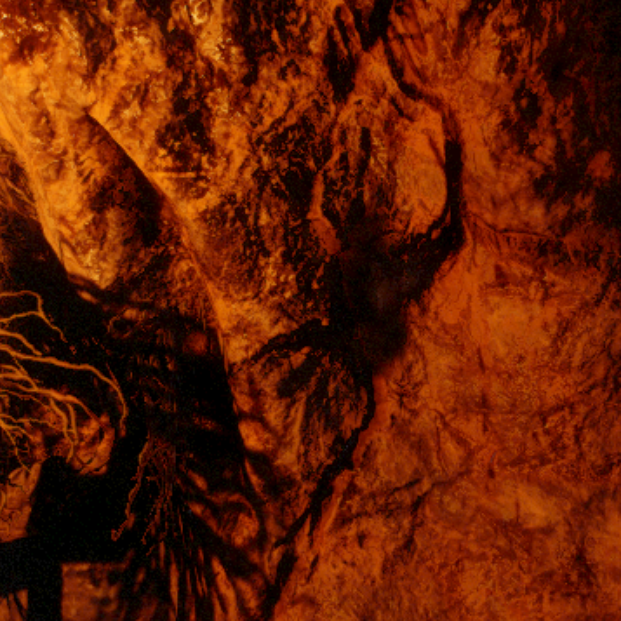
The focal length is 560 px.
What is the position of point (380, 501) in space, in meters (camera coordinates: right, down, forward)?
(0.21, 0.57, 1.62)

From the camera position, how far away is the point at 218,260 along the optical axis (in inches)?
63.8

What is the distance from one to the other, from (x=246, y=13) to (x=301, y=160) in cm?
42

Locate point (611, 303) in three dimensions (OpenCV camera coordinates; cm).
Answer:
(75, -2, 130)

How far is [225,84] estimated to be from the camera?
1.57 meters

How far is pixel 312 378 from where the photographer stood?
1609 millimetres

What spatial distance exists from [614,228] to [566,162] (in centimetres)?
21

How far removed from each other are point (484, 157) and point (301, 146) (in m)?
0.51

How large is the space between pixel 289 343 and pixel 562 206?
2.68 ft

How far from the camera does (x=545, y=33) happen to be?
1217mm

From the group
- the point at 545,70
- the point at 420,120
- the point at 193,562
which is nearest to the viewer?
the point at 545,70

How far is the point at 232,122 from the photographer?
1559 millimetres

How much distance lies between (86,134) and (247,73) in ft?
1.61

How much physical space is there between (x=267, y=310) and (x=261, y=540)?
0.68 m

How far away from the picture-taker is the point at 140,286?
5.96ft

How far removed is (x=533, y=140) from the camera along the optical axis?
1270 mm

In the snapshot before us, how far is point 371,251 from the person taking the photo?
65.9 inches

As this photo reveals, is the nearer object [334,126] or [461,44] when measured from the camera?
[461,44]

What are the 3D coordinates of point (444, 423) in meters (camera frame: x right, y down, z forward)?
(0.40, 0.34, 1.61)

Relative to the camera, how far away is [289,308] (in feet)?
5.24

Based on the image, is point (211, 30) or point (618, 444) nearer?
point (618, 444)

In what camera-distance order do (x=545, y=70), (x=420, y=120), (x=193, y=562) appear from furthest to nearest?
1. (x=193, y=562)
2. (x=420, y=120)
3. (x=545, y=70)

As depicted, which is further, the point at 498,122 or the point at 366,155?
the point at 366,155
